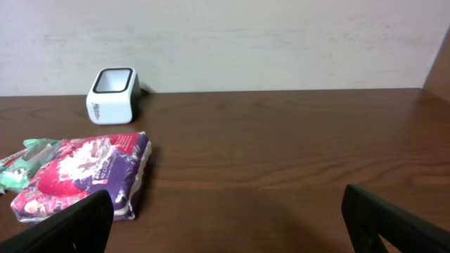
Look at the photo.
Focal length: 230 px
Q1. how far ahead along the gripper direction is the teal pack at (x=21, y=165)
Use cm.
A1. about 17.2 cm

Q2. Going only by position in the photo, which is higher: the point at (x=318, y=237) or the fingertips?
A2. the fingertips

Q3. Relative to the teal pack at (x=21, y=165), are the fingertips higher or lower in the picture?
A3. lower

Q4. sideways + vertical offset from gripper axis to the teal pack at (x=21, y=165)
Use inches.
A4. left: 10.4 in, then down: 3.9 in

